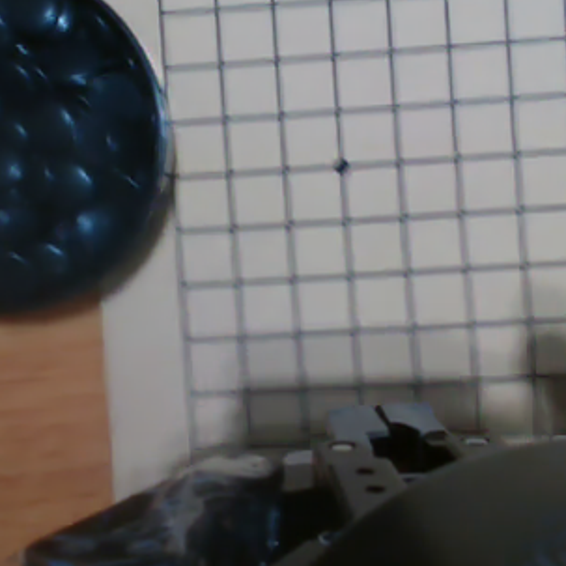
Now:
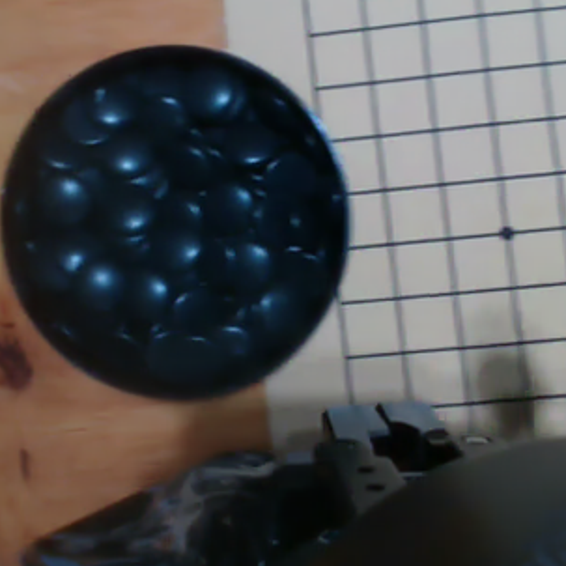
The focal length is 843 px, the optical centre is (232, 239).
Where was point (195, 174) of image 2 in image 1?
[20, 93]
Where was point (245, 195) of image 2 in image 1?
[68, 115]
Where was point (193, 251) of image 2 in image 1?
[16, 169]
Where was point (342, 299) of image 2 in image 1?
[179, 226]
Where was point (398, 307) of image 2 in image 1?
[234, 236]
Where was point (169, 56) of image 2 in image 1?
out of view
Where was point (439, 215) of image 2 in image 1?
[278, 146]
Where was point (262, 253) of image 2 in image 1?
[82, 173]
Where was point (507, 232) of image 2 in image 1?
[342, 165]
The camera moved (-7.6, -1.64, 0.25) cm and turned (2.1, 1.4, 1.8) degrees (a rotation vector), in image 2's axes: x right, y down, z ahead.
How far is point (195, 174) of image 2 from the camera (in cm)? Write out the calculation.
Match in image 1: (20, 93)
Lens distortion: small
Corrected for the turn = (20, 93) rotated by (-2.1, -1.4, -1.8) degrees = (-5, 131)
Parallax in x = -5 - 195 = -200 px
Pixels from centre = -5 - 232 = -237 px
Depth = (focal length · move right - pixels from centre · move ahead) / parallax = (843 · (-7.6) - (-237) · 0.25) / (-200) = (-6406.8 - (-59.25)) / (-200) = -6347.55 / (-200) = 31.7 cm
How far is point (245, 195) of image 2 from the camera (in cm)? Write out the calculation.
Match in image 1: (68, 115)
Lens distortion: small
Corrected for the turn = (68, 115) rotated by (-2.1, -1.4, -1.8) degrees = (44, 151)
Parallax in x = 44 - 245 = -201 px
Pixels from centre = 44 - 232 = -188 px
Depth = (focal length · move right - pixels from centre · move ahead) / parallax = (843 · (-7.6) - (-188) · 0.25) / (-201) = (-6406.8 - (-47)) / (-201) = -6359.8 / (-201) = 31.6 cm
